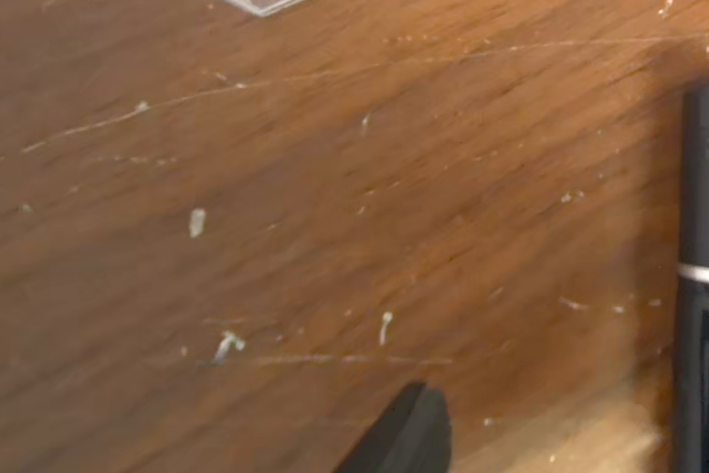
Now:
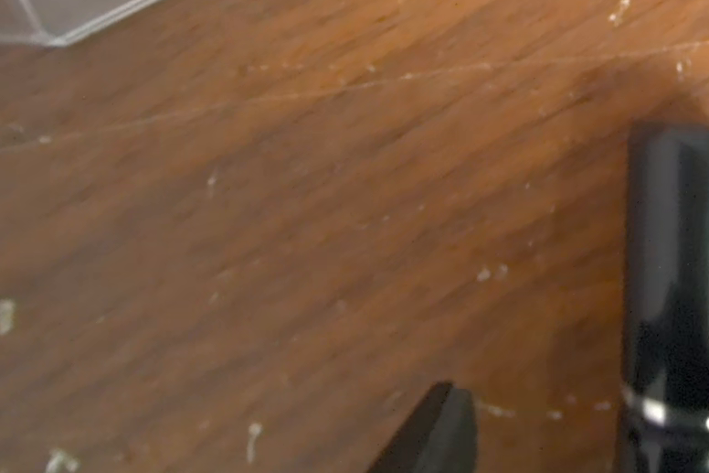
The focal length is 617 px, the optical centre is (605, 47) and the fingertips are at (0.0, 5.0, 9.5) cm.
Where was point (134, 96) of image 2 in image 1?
[310, 56]
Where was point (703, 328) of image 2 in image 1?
out of view
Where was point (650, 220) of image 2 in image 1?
[702, 141]
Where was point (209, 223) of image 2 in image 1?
[361, 153]
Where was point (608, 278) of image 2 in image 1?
[660, 203]
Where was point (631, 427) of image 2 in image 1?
[692, 292]
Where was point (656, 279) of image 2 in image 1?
[708, 181]
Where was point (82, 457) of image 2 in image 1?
[248, 338]
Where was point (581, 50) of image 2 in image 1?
[638, 34]
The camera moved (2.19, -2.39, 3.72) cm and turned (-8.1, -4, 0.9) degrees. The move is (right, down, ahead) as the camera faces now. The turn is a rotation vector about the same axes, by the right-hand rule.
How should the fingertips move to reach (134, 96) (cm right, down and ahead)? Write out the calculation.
Match in image 1: (310, 56)
Lens distortion: small
Without the rotation = (310, 56) rotated by (8.1, 4, -0.9) degrees = (359, -26)
Disparity in x = 359 - 134 = 225 px
Pixels from centre = 359 - 605 = -246 px
Depth = (focal length * move right - pixels from centre * move ahead) / disparity = (617 * 2.19 - (-246) * 3.72) / 225 = (1351.23 - (-915.12)) / 225 = 2266.35 / 225 = 10.1 cm
Right of the camera = (x - centre x) * depth / focal length = (134 - 605) * 10.1 / 617 = -7.7 cm
Down from the camera = (y - centre y) * depth / focal length = (96 - 47) * 10.1 / 617 = 0.8 cm
From the fingertips = (right, down, depth) - fingertips = (-7.7, 0.8, 10.1) - (0.0, 5.0, 9.5) = (-7.7, -4.2, 0.6) cm
Would closing now pinch that exact spot? no
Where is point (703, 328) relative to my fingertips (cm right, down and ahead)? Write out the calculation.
Match in image 1: out of view, so can't triangulate
Depth by eye ~ 8.7 cm
Right of the camera ~ 1.4 cm
Down from the camera ~ 3.7 cm
From the fingertips = (right, down, depth) - fingertips = (1.4, 3.7, 8.7) - (0.0, 5.0, 9.5) = (1.4, -1.3, -0.8) cm
Would closing now pinch that exact spot? maybe
